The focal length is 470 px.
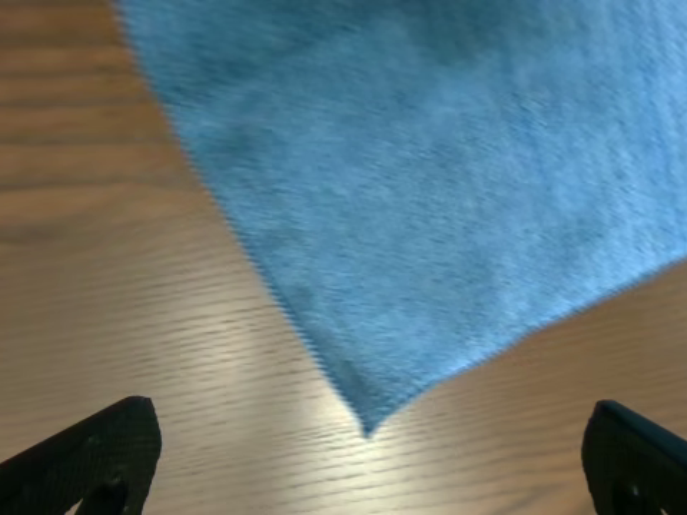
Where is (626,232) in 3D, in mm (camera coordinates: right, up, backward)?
(123, 11, -195)

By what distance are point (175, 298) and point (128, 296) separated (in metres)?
0.019

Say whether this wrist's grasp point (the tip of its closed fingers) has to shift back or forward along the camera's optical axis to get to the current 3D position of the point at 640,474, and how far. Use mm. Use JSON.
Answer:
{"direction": "back", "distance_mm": 22}

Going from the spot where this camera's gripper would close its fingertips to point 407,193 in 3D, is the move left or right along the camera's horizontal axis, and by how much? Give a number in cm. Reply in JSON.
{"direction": "right", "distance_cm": 2.2}

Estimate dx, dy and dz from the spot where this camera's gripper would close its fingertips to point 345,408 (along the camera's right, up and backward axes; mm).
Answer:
(-3, -36, -120)

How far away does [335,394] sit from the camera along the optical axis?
0.696ft

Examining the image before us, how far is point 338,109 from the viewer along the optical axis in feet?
0.576

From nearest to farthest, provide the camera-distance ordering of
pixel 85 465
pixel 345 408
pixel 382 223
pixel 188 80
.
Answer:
pixel 85 465, pixel 188 80, pixel 382 223, pixel 345 408

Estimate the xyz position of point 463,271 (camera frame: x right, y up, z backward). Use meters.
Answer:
(0.051, -0.006, -0.197)

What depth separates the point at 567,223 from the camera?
0.633 feet

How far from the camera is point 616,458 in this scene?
0.081 meters

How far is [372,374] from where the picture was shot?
0.206m

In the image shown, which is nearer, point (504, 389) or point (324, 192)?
point (324, 192)

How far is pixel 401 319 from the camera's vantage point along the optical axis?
7.93 inches

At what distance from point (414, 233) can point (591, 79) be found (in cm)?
9.2

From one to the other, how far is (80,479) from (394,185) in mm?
142

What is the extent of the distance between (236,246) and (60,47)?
9.1 cm

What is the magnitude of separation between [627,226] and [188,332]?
0.194 metres

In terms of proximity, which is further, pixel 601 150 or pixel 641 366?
pixel 641 366

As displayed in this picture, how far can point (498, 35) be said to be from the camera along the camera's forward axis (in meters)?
0.171

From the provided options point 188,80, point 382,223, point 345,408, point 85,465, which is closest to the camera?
point 85,465

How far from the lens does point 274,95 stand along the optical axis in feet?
0.565

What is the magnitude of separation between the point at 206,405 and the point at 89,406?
1.94 inches

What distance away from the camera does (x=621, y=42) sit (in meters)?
0.173

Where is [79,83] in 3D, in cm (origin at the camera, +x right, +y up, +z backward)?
(-9.3, 6.2, -16.8)

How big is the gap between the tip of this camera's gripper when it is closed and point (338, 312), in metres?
0.104

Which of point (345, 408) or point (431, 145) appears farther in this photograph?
point (345, 408)
